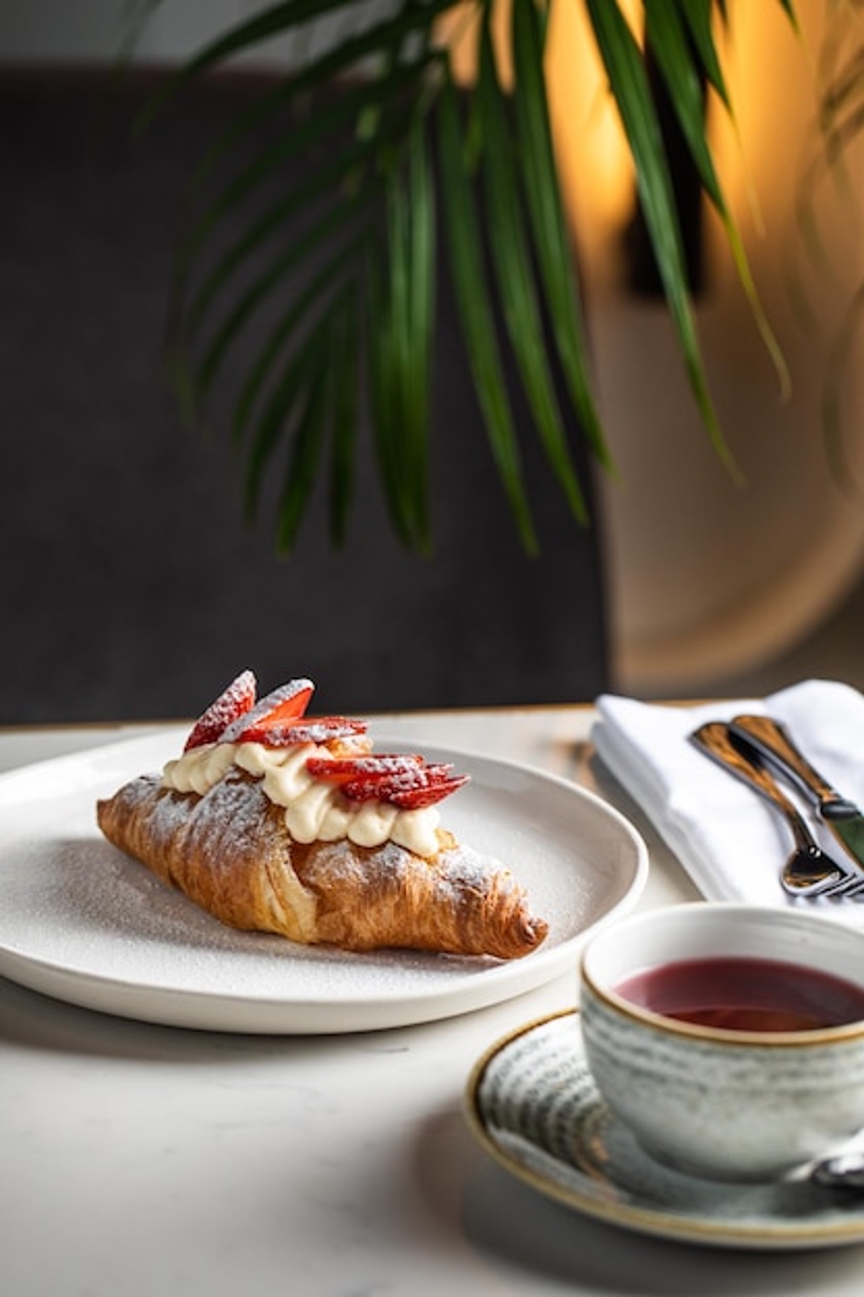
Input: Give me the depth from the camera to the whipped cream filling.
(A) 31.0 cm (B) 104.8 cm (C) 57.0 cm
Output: (B) 104.8 cm
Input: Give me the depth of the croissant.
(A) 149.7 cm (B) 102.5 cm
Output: (B) 102.5 cm
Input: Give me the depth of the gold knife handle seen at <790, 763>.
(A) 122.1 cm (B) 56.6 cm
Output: (A) 122.1 cm
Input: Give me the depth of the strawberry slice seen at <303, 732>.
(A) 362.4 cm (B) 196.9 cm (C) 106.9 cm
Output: (C) 106.9 cm
